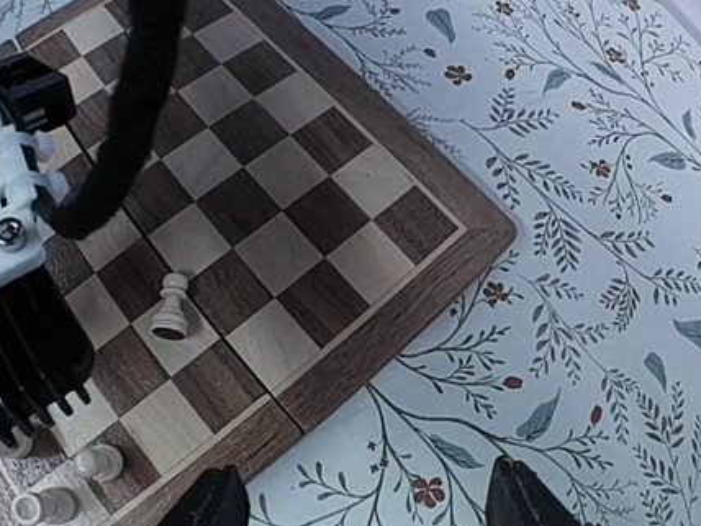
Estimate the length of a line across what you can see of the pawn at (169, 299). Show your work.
True size ~ 2.8 cm
Endpoints: (169, 274), (169, 340)
Size in pixels = 340 - 274 = 66 px
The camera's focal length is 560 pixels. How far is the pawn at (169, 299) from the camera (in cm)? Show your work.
Distance = focal length * true size / size in pixels = 560 * 2.8 / 66 = 23.8 cm
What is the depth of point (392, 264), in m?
0.26
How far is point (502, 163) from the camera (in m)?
0.32
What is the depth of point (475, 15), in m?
0.37
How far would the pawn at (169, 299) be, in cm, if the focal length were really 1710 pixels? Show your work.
Distance = focal length * true size / size in pixels = 1710 * 2.8 / 66 = 72.5 cm
